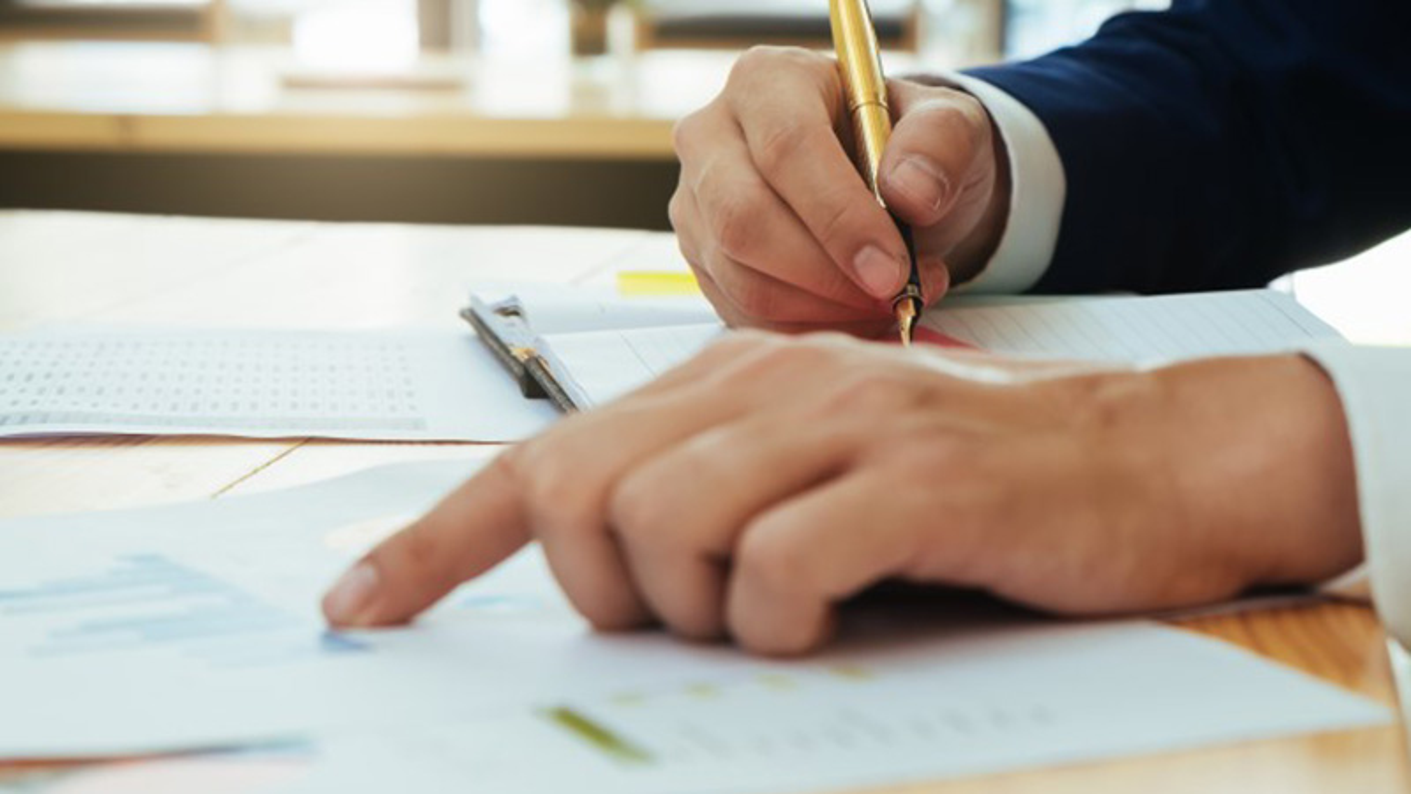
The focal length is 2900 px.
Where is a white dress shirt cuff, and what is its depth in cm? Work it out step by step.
Position in the image: (1025, 193)
Opposite edges: (1013, 97), (1025, 290)
Span in the image = √((1025 − 1013)² + (290 − 97)²) = 193 px
Real span ≈ 6.7 cm
Distance from the camera = focal length × real span ÷ span in the image = 2900 × 6.7 ÷ 193 = 100.7 cm
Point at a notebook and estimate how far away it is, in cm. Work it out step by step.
Position in the image: (1013, 325)
Opposite edges: (484, 339), (1323, 325)
Span in the image = √((1323 − 484)² + (339 − 325)²) = 839 px
Real span ≈ 25.6 cm
Distance from the camera = focal length × real span ÷ span in the image = 2900 × 25.6 ÷ 839 = 88.5 cm
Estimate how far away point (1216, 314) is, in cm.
88.7
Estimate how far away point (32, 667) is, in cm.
61.6
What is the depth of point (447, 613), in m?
0.65
